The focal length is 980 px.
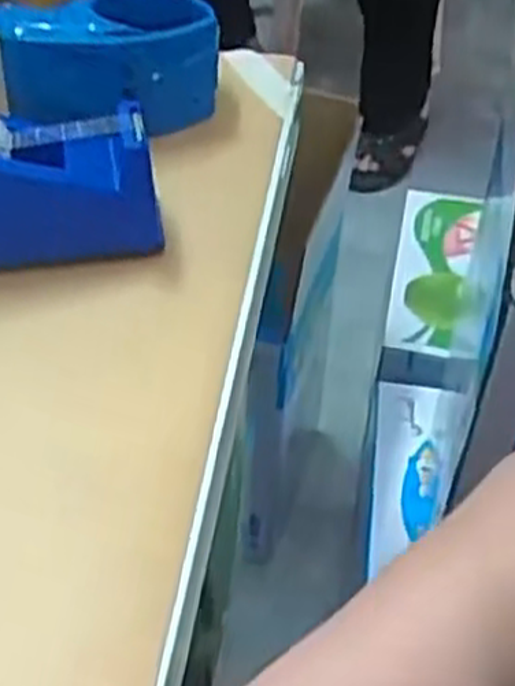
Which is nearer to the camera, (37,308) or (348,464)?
(37,308)

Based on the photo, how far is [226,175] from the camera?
60.5 centimetres

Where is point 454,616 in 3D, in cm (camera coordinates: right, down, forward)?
(6.4, 8.9, 32.4)

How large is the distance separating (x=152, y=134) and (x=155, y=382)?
0.771 feet

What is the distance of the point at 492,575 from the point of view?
33.0cm

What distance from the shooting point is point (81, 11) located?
587 mm

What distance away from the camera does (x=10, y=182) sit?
0.492m

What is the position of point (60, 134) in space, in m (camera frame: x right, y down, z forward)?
(-0.102, -0.108, 0.508)

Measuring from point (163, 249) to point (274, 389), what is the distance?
409 mm

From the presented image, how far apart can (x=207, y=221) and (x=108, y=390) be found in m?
0.145

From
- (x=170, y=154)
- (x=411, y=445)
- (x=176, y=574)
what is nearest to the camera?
(x=176, y=574)

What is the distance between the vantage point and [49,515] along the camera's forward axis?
405 mm

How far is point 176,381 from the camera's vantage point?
0.462 metres

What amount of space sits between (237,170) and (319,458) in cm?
70.9

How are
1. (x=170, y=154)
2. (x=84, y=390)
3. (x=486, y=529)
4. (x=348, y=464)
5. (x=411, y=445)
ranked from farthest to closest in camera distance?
(x=348, y=464) → (x=411, y=445) → (x=170, y=154) → (x=84, y=390) → (x=486, y=529)

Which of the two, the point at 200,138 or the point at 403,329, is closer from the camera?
the point at 200,138

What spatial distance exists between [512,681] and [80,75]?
422 millimetres

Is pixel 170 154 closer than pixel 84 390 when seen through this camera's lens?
No

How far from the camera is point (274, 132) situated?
2.073 ft

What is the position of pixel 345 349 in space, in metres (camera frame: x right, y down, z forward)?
(0.123, 0.010, 1.393)

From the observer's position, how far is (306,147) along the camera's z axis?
88.2 cm

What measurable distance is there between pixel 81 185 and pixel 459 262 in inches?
29.79

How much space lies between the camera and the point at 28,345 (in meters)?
0.492
